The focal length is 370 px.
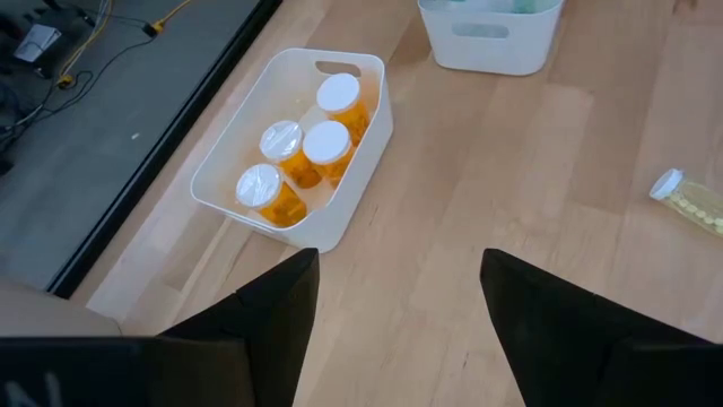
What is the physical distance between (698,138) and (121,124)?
2491mm

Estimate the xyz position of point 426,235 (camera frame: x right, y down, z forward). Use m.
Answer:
(0.059, 0.027, 0.352)

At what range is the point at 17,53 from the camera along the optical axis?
2.501 metres

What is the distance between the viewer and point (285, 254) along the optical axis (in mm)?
386

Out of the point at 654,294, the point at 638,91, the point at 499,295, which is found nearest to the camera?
the point at 499,295

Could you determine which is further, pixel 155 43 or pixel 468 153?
pixel 155 43

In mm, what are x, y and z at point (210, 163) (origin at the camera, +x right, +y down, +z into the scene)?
(-156, -45, 369)

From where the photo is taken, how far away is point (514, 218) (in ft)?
1.101

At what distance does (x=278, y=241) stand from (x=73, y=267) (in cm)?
26.7

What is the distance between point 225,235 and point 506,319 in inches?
15.08

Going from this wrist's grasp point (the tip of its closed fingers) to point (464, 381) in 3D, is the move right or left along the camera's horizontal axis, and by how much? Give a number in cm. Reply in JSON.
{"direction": "right", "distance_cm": 6.9}

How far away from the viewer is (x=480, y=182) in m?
0.361

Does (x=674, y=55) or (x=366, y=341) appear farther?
(x=674, y=55)

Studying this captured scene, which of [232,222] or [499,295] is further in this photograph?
[232,222]

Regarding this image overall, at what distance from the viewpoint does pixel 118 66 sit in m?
2.404

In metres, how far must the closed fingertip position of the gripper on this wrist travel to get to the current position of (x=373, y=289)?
0.240

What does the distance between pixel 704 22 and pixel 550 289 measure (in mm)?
477

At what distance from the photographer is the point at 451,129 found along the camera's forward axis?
1.309 feet

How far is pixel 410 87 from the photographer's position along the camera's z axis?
443 millimetres

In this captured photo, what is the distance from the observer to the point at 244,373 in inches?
2.37

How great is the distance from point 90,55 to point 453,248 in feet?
10.550

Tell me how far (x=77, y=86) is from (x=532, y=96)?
3.022 metres

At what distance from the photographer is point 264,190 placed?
13.29 inches

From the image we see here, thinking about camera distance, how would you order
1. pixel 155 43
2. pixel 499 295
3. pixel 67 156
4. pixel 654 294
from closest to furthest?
pixel 499 295, pixel 654 294, pixel 67 156, pixel 155 43

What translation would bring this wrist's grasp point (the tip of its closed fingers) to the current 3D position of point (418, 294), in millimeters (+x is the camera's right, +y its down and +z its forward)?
(38, 59, 219)

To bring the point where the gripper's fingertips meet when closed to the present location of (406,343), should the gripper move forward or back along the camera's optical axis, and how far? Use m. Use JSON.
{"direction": "forward", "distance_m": 0.204}

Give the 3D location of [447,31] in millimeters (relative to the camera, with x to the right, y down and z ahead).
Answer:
(88, -187, 385)
